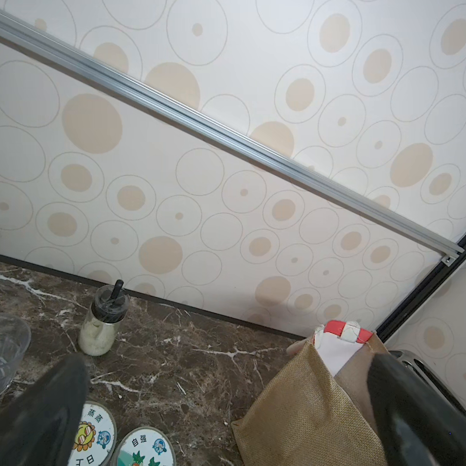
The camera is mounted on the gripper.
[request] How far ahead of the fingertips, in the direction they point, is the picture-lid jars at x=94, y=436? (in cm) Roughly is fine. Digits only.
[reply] 14
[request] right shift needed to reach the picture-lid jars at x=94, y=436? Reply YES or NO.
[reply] NO.
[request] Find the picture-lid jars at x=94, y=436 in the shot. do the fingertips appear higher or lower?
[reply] Higher.
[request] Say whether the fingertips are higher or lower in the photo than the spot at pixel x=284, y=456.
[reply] Higher.
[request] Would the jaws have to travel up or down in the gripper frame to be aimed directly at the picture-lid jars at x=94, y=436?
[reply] down
